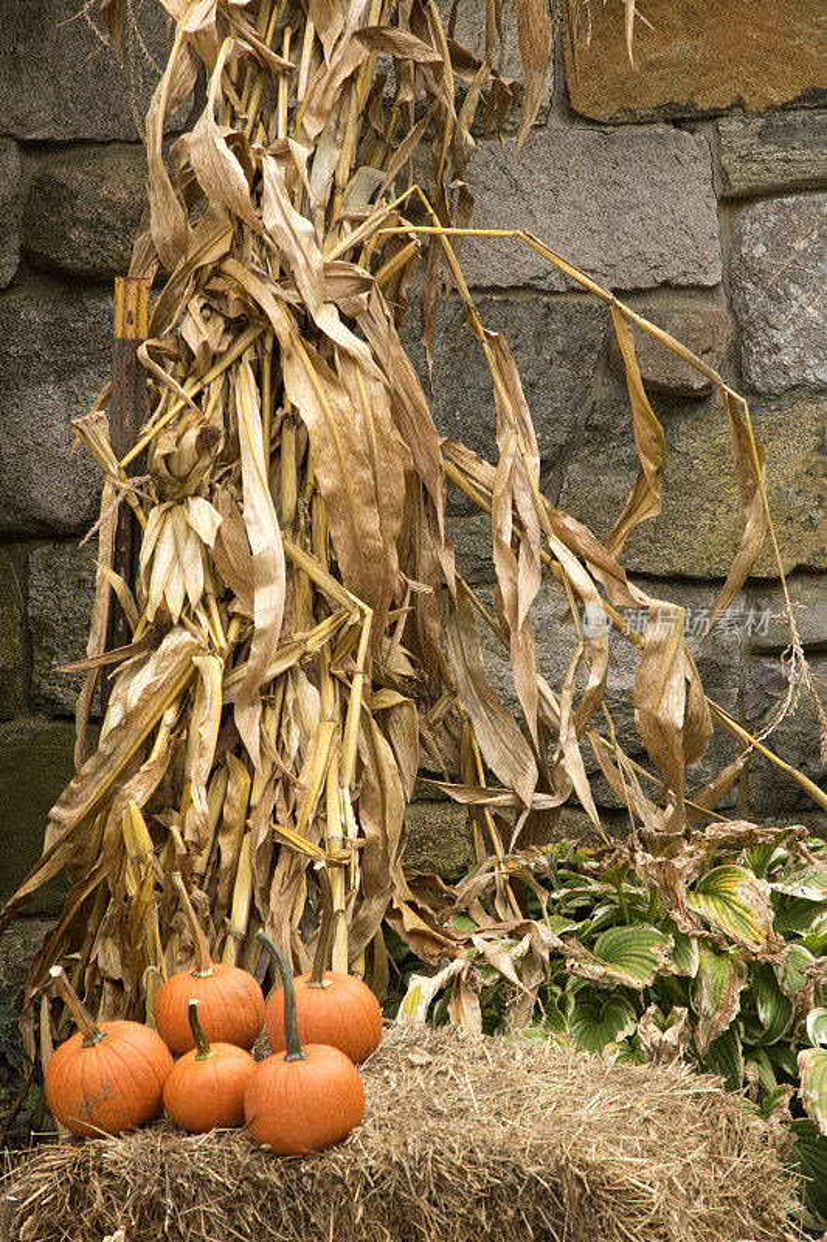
**Give me the width of the pumpkin at pixel x=301, y=1089, please. (Unit: feet)**
0.4

**Measure the pumpkin at pixel x=301, y=1089 for me, longest side. (Unit: feet)**
0.8

**hey which is further back, the green leaf at pixel x=716, y=995 or the pumpkin stem at pixel x=287, y=1000**
green leaf

**The pumpkin stem at pixel x=287, y=1000: how long (feet)?**
0.5

**farther from camera: the wooden post or the pumpkin at pixel x=301, y=1089?**
wooden post

**What is the true 3D distance from the pumpkin stem at pixel x=287, y=1000 to the green leaf at pixel x=716, y=995 (feet)?**
2.4

